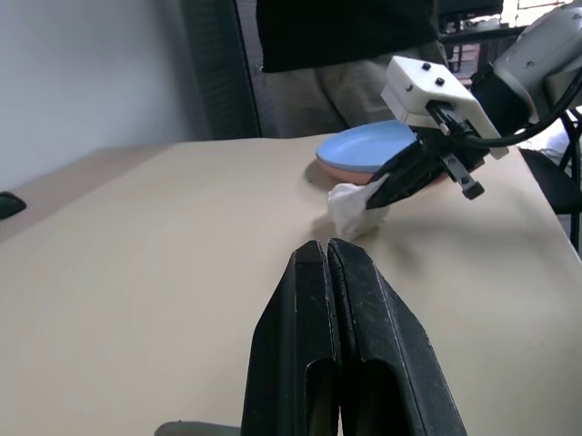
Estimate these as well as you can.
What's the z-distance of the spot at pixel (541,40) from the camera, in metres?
0.242 m.

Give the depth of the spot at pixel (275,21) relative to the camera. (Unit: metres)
0.803 m.

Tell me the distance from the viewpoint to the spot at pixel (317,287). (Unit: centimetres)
7.1 cm.

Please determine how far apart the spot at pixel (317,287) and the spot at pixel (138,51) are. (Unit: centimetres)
97.3 cm.

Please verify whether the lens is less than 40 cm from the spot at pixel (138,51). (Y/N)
N.

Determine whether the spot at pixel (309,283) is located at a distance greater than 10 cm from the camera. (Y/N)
N.

